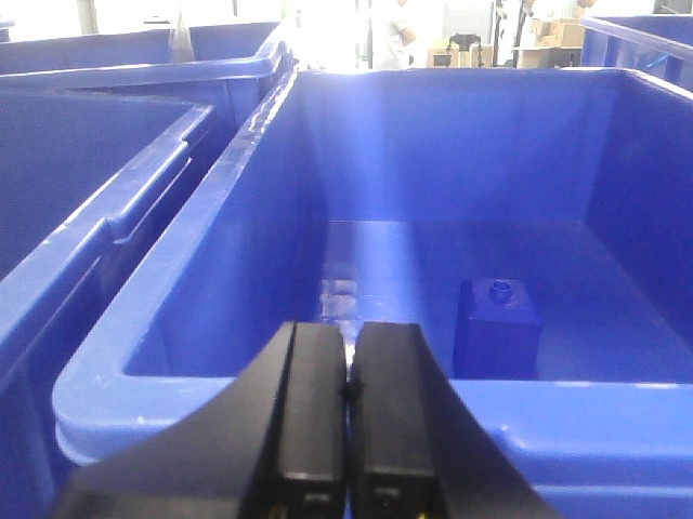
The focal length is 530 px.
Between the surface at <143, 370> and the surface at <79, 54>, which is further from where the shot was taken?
the surface at <79, 54>
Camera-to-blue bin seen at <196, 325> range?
about 20.9 centimetres
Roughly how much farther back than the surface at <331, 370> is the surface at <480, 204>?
about 49.3 centimetres
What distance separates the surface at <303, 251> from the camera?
about 53.7 centimetres
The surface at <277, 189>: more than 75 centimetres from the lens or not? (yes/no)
no
